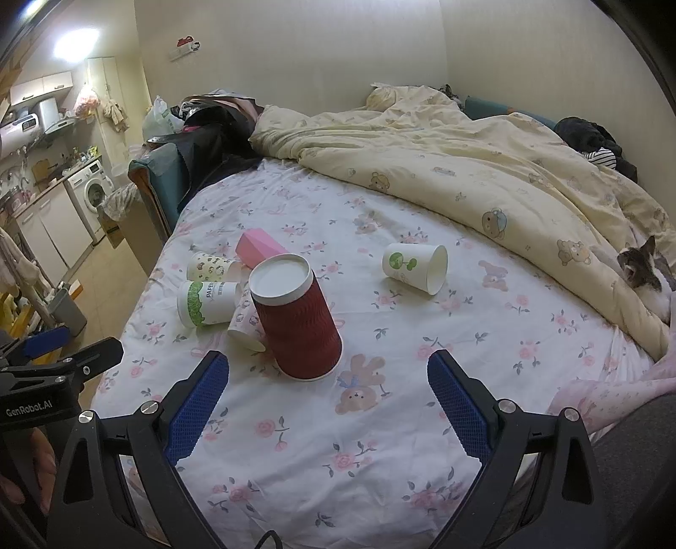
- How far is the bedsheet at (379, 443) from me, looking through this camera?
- about 207 millimeters
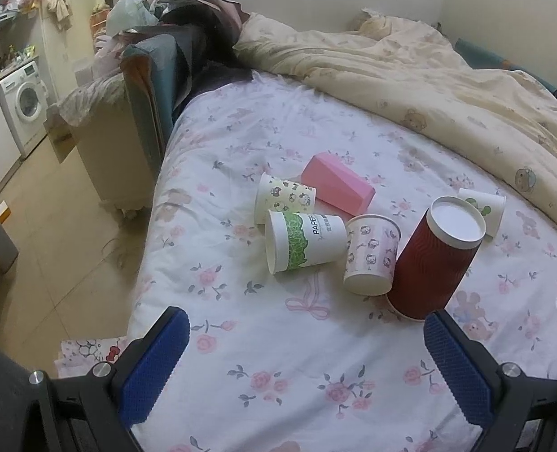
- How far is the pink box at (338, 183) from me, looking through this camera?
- about 365 millimeters
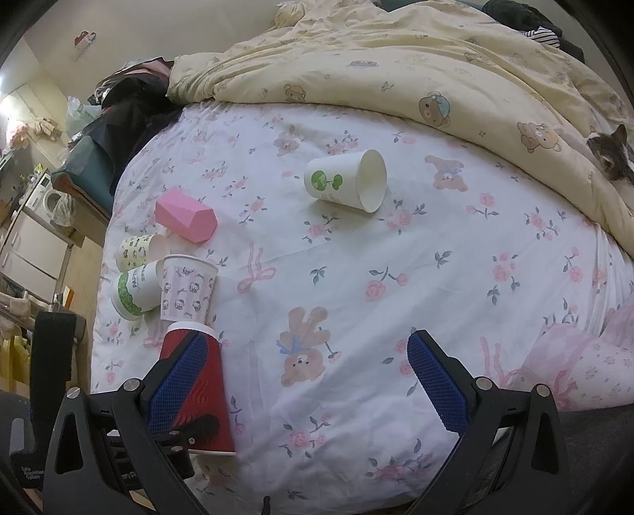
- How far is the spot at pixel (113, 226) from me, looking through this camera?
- about 415 millimeters
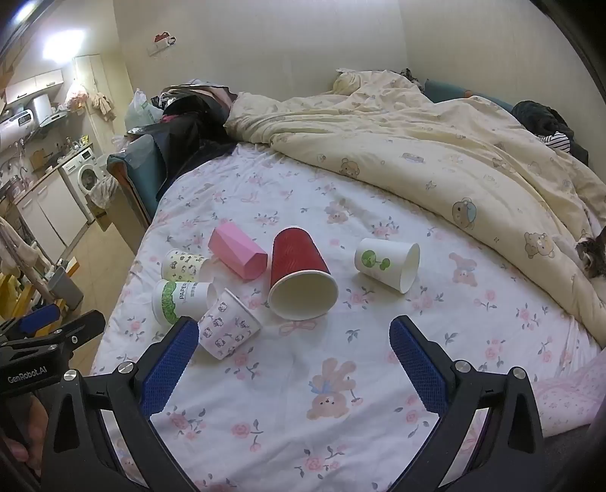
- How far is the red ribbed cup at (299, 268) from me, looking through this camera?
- about 263 millimeters
